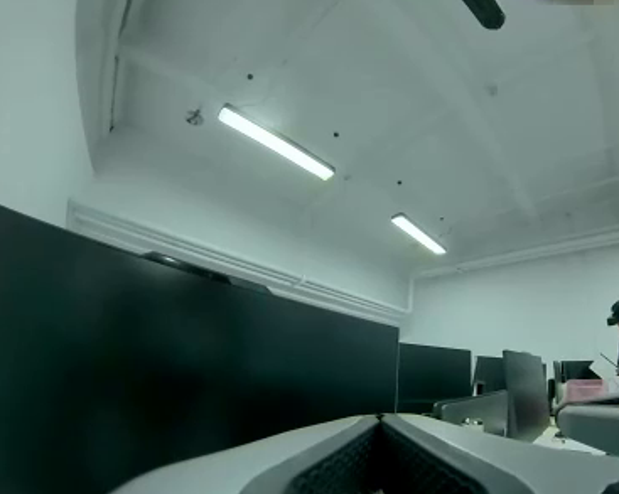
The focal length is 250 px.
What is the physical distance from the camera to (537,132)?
1.921 m

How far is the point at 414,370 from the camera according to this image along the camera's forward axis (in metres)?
0.843

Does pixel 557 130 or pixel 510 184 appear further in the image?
pixel 510 184

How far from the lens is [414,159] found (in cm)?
277.6

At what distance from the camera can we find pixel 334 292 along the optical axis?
139.59 inches

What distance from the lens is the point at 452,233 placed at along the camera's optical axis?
3722 millimetres

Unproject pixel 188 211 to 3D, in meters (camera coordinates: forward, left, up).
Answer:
(2.972, 1.385, 0.419)

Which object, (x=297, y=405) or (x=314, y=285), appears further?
(x=314, y=285)

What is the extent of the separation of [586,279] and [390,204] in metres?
3.066

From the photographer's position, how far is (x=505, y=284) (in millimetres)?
3135

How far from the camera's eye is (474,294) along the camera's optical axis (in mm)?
3494

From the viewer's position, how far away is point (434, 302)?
404.5cm

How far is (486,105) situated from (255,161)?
2.596 m

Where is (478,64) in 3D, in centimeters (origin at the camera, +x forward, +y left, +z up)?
(168.8, -130.0, 165.6)

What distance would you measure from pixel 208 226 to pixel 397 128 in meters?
2.327

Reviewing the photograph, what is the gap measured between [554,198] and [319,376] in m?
3.974

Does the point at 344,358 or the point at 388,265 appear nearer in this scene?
the point at 344,358

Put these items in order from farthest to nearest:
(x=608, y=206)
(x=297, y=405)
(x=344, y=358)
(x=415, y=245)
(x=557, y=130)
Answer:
(x=415, y=245) → (x=608, y=206) → (x=557, y=130) → (x=344, y=358) → (x=297, y=405)

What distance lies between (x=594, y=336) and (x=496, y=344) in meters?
1.426

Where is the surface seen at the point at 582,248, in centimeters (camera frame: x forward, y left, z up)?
(217.6, -357.2, 14.5)

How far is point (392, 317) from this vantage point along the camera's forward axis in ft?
13.773

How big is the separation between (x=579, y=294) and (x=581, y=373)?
113.2 cm

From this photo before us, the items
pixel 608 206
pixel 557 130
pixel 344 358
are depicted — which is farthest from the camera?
pixel 608 206
